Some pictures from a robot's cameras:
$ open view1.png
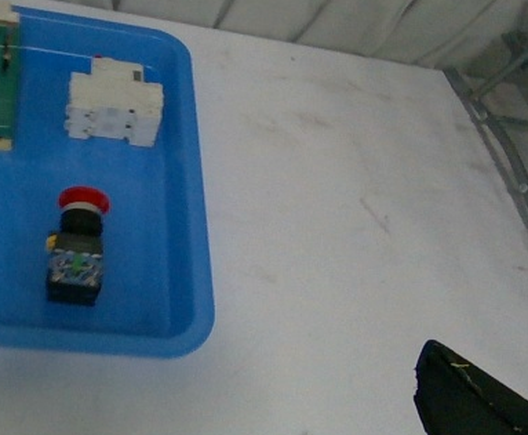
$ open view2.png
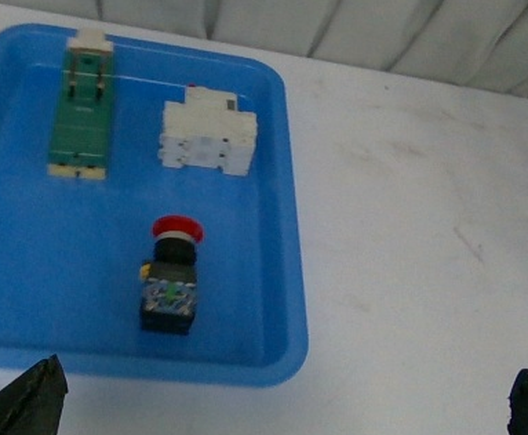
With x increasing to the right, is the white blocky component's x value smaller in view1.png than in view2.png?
Yes

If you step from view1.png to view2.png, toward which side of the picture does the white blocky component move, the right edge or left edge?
Right edge

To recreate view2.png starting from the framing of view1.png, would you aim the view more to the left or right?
Left

